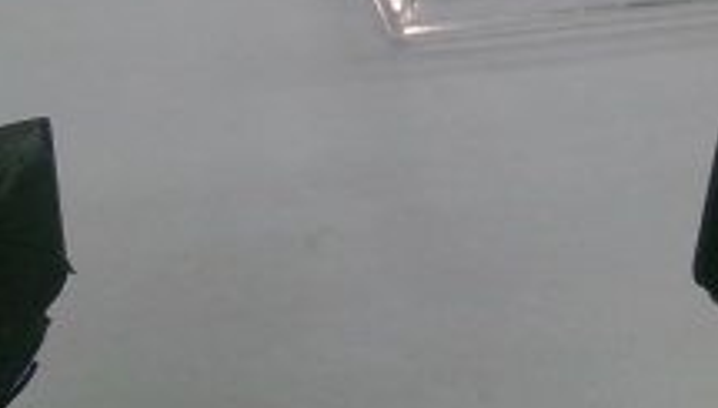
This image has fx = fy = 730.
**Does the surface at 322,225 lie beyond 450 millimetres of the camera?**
no

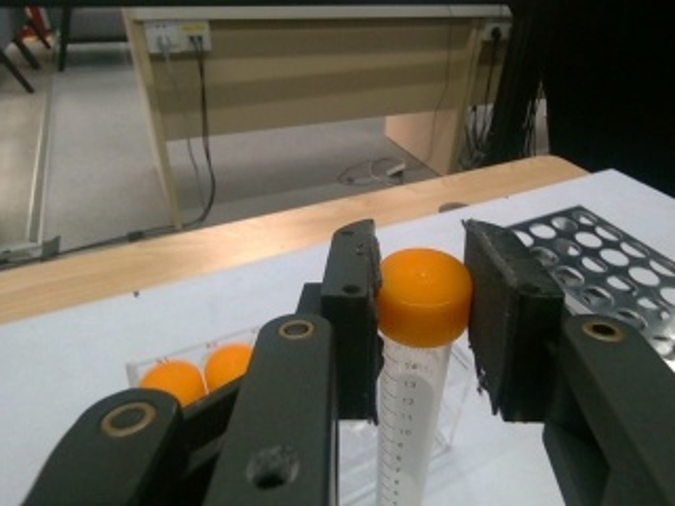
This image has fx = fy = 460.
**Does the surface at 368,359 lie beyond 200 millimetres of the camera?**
no

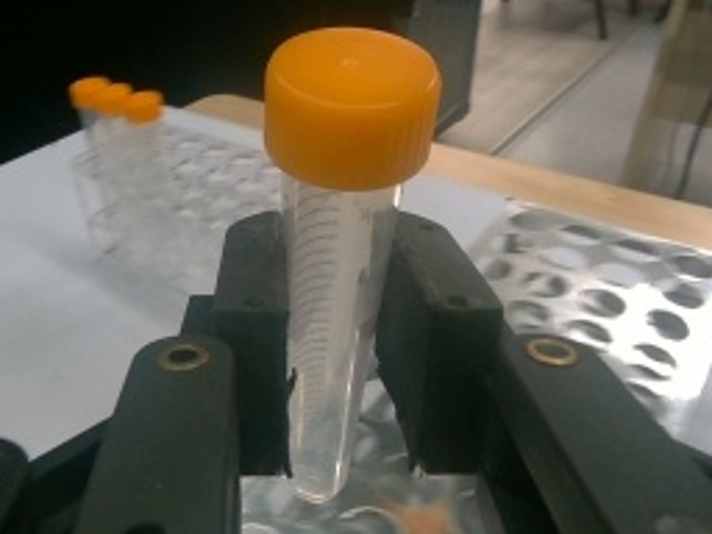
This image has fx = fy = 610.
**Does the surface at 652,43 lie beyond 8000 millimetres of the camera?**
no

